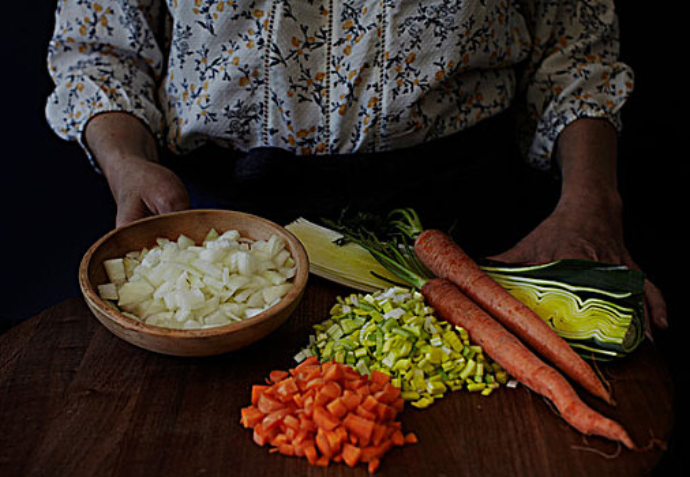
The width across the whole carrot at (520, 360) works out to twenty-four millimetres.
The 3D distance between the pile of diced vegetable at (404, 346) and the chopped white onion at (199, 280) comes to one hundred eighty-five millimetres.
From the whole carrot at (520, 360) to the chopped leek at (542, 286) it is ninety-nine millimetres.
